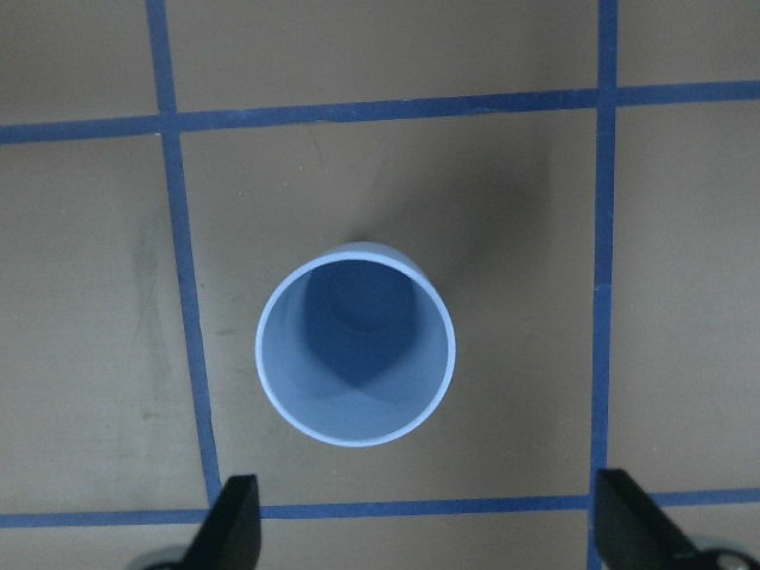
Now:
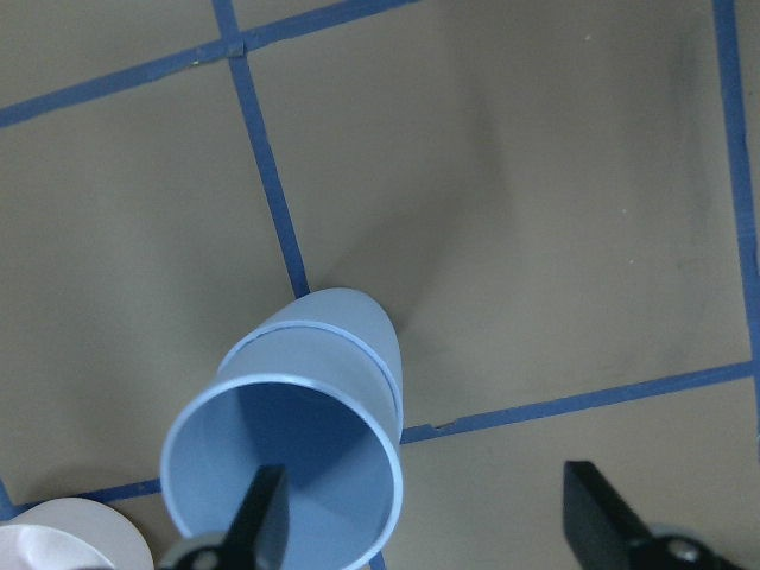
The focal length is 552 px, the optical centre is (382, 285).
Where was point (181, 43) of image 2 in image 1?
out of view
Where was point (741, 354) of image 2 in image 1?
[198, 502]
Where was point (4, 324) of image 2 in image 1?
out of view
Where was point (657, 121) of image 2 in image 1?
[125, 295]
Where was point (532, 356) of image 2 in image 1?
[20, 471]
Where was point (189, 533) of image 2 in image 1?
out of view
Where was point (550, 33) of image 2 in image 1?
[35, 204]
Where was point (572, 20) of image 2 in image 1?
[54, 198]
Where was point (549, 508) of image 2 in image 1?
out of view
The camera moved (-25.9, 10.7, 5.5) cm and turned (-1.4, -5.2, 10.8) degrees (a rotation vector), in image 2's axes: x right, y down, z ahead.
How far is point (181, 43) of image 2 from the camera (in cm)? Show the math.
Match in image 1: out of view, so can't triangulate
Depth by eye ≈ 29.2 cm
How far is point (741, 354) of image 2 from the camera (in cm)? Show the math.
Match in image 1: (198, 502)
Lens distortion: small
Without the rotation = (198, 502) rotated by (1.4, 5.2, -10.8) degrees = (294, 507)
Disparity in x = 294 − 741 = -447 px
Pixels from centre = 294 − 382 = -88 px
Depth = (focal length × move right − pixels from centre × move ahead) ÷ disparity = (552 × (-25.9) − (-88) × 5.5) ÷ (-447) = (-14296.8 − (-484)) ÷ (-447) = -13812.8 ÷ (-447) = 30.9 cm
